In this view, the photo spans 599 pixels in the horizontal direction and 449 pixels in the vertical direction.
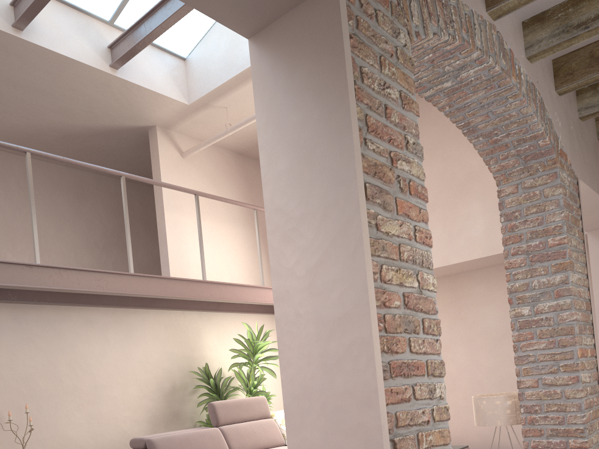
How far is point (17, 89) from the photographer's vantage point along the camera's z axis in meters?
6.21

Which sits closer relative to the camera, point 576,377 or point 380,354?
point 380,354

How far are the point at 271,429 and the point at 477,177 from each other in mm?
3574

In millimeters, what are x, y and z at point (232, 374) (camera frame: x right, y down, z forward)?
(-859, 1852, 6802)

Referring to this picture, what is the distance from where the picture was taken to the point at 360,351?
1602mm

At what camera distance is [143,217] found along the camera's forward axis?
28.6 feet

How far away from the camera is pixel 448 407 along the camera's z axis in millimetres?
1840

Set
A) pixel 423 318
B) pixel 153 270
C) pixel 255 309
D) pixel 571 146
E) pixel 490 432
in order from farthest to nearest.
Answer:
1. pixel 153 270
2. pixel 255 309
3. pixel 490 432
4. pixel 571 146
5. pixel 423 318

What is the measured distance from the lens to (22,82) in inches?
240

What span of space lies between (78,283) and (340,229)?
3.83 meters

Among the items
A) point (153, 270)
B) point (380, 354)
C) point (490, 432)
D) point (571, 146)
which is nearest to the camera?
point (380, 354)

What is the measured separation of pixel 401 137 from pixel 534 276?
195cm

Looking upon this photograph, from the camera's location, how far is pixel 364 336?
1.60m

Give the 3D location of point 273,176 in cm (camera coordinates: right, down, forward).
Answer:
(-8, -15, 194)

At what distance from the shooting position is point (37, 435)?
16.0 ft

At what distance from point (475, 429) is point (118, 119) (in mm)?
5634

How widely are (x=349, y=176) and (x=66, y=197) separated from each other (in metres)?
6.98

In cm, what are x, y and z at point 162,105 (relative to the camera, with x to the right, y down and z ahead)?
(-151, -126, 674)

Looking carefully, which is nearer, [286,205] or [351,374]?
[351,374]

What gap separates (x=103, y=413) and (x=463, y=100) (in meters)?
4.43

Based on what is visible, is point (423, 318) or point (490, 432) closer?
point (423, 318)

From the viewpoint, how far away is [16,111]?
6.59m

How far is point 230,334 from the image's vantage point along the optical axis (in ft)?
22.8
